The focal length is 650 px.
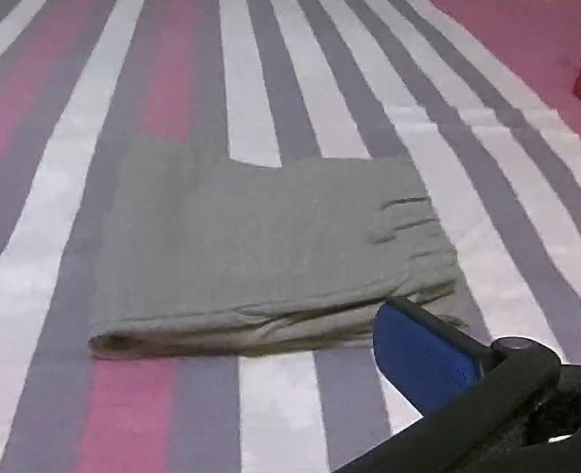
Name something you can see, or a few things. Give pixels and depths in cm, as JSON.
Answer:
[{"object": "grey pants", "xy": [272, 254], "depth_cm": 51.7}, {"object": "striped bed", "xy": [5, 171], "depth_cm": 64.3}]

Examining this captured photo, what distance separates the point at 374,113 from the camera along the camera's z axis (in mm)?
839

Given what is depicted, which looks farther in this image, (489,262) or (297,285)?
(489,262)

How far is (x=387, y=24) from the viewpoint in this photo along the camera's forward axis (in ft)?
3.876

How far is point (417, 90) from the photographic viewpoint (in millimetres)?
916

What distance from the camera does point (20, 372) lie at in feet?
1.392

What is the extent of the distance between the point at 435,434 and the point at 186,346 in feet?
1.286

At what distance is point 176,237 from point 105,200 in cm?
13.2

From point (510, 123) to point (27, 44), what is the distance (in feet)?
2.481

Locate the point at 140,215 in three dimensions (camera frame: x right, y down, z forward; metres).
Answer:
(-0.127, -0.017, 0.543)

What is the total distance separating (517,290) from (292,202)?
219mm

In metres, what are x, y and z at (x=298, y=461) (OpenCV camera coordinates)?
(0.010, 0.143, 0.400)

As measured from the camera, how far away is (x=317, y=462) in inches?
15.78

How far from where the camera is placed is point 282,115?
2.667ft

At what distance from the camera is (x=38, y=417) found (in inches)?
15.57

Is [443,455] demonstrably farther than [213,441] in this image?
No

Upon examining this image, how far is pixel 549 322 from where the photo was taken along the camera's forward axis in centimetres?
52.7

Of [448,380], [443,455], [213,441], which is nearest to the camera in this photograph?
[443,455]
